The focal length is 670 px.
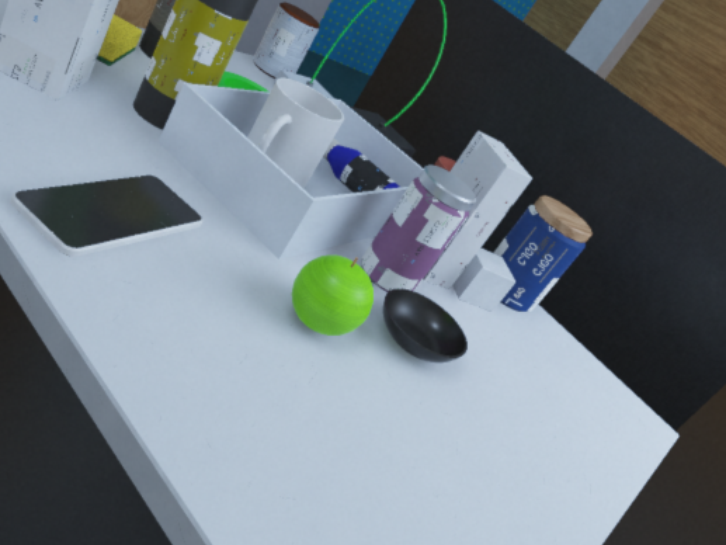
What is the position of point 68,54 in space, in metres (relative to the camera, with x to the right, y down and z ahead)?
(-0.292, -0.217, 0.671)

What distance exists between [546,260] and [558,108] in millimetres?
476

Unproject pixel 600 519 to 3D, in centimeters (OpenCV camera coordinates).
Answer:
(22.0, 22.8, 61.7)

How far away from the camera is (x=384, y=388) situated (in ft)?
1.97

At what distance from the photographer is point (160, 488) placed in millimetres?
416

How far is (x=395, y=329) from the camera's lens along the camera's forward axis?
2.106ft

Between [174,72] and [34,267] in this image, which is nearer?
[34,267]

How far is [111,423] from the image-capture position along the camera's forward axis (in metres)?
0.44

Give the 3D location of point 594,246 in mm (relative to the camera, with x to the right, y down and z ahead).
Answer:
(418, -47, 1188)

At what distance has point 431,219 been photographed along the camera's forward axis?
692 mm

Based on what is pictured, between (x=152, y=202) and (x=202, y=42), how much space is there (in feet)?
0.67

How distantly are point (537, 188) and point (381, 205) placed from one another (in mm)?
556

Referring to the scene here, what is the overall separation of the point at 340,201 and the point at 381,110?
2.609 feet

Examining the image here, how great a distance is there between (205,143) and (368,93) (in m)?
0.81

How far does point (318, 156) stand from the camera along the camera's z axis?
779 mm

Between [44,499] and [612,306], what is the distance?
994 millimetres

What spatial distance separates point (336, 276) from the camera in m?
0.58

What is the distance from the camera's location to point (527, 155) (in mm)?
1248

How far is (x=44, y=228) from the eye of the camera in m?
0.52
